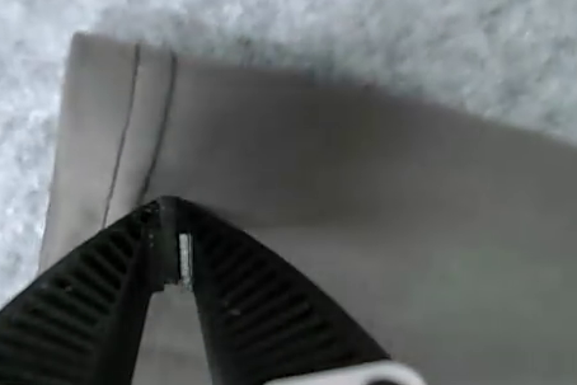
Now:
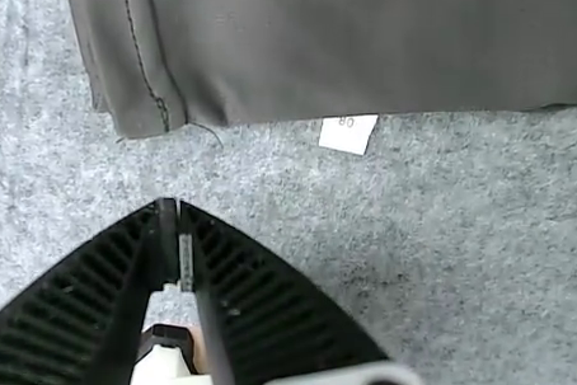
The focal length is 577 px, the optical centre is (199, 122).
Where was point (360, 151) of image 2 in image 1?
out of view
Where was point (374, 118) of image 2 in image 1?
out of view
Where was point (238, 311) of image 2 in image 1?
on the gripper
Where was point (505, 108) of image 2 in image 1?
out of view
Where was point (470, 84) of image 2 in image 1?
out of view
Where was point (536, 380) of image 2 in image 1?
out of view
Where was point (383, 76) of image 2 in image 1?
out of view
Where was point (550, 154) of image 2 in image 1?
out of view
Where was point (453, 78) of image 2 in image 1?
out of view
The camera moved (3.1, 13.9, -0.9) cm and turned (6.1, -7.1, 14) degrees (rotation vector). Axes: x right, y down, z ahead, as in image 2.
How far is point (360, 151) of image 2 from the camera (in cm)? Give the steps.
Match in image 1: out of view, so can't triangulate
Estimated depth ≈ 18.8 cm
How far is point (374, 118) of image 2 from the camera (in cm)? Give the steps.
Match in image 1: out of view, so can't triangulate
Estimated depth ≈ 18.3 cm
